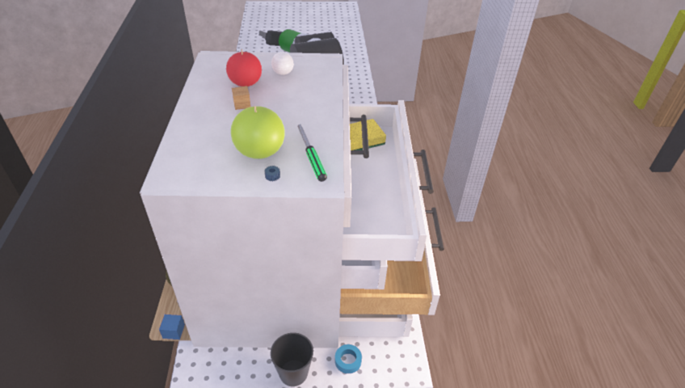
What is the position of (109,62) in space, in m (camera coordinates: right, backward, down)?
(-0.664, -1.420, -0.374)

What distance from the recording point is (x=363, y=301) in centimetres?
95.2

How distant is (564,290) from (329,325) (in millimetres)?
1654

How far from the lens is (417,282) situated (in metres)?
1.036

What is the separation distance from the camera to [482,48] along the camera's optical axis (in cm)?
209.7

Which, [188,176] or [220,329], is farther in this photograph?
[220,329]

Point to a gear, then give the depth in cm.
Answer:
[272, 173], 75.2 cm

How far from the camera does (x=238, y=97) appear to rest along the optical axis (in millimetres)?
877

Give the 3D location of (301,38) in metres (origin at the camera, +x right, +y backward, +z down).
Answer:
(-0.124, -1.516, -0.473)

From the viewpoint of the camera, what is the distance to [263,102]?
912mm

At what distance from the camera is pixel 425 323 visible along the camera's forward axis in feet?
6.922

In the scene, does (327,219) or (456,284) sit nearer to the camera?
(327,219)

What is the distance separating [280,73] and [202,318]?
49.6 cm

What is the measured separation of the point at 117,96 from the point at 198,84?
659mm

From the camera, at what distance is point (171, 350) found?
6.486ft

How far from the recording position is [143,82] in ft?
5.601

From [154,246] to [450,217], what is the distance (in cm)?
145.8

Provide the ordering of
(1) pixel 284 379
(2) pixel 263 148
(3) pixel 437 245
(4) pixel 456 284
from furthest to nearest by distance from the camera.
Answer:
1. (4) pixel 456 284
2. (3) pixel 437 245
3. (1) pixel 284 379
4. (2) pixel 263 148
